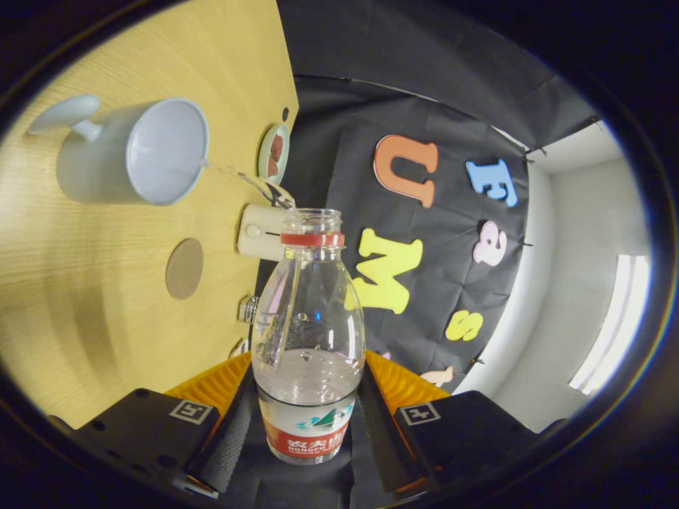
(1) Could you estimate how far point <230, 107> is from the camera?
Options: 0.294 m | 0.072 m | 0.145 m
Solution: 0.294 m
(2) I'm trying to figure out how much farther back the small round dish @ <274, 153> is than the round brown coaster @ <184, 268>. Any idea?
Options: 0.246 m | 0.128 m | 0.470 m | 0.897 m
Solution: 0.246 m
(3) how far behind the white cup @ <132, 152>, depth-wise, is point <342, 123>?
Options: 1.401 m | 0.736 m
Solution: 0.736 m
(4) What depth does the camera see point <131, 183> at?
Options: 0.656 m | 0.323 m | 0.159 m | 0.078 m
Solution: 0.078 m
